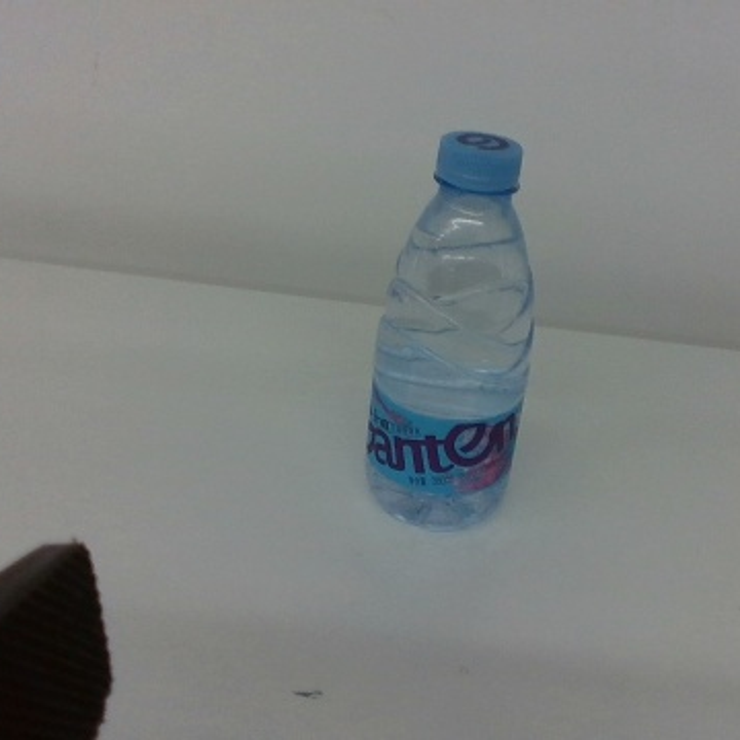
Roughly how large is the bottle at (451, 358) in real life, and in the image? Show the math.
Actual span ≈ 16.0 cm
Edge pixels: (432, 529), (478, 133)
Span in pixels = √((478 - 432)² + (529 - 133)²) = 399 px
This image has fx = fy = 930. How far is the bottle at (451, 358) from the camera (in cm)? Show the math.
Depth = focal length × actual span / span in pixels = 930 × 16.0 / 399 = 37.3 cm
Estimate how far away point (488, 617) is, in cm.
36.9
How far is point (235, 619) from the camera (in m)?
0.349
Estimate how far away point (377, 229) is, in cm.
64.1
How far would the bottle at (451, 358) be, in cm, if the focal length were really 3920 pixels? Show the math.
Depth = focal length × actual span / span in pixels = 3920 × 16.0 / 399 = 157.2 cm
